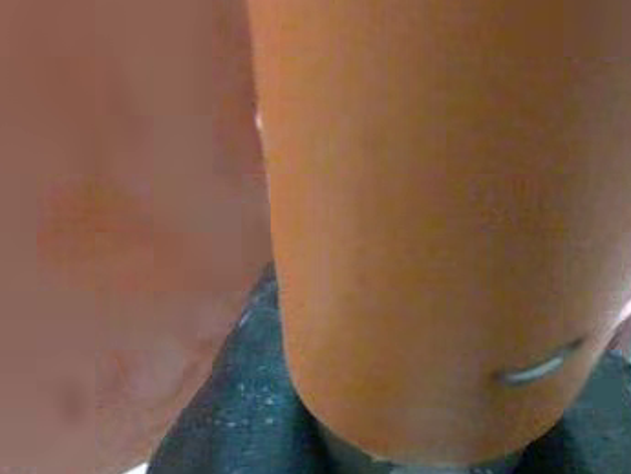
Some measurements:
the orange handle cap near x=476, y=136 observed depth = 46 mm.
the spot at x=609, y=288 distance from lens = 58 mm.
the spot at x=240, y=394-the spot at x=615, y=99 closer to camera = The spot at x=615, y=99.
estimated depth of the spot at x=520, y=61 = 42 mm.
